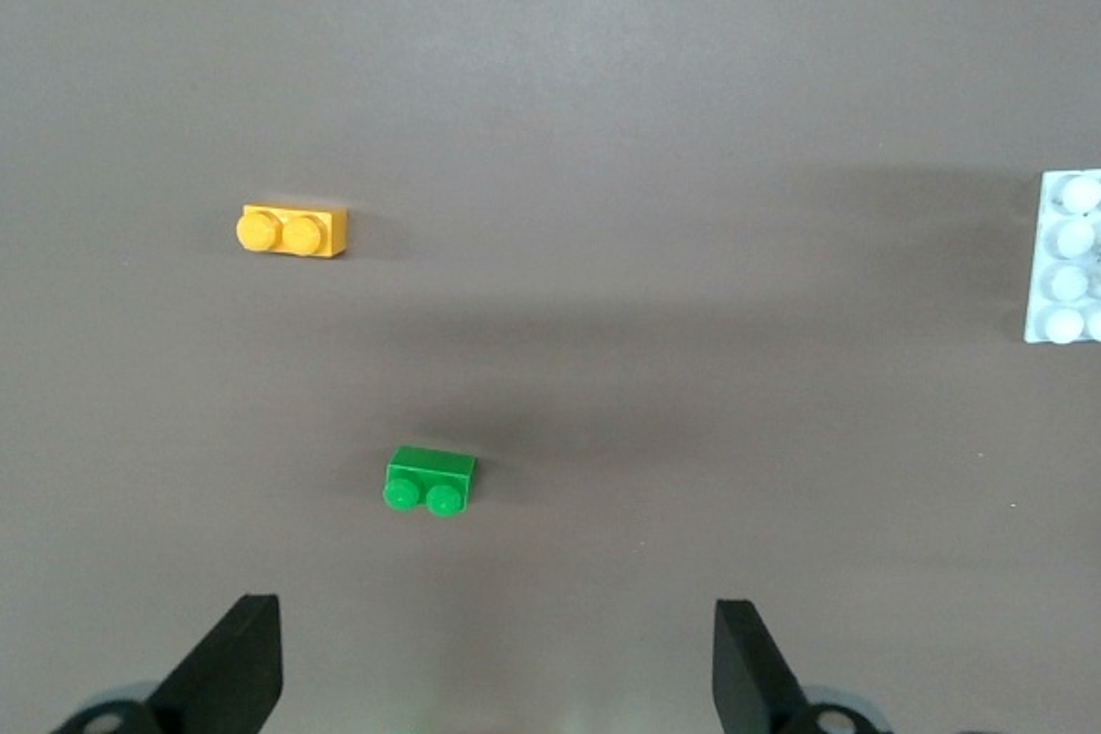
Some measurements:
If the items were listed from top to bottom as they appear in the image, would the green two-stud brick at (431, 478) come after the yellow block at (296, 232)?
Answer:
yes
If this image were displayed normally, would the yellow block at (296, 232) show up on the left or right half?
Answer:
left
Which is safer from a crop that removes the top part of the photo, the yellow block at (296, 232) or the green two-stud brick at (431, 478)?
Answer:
the green two-stud brick
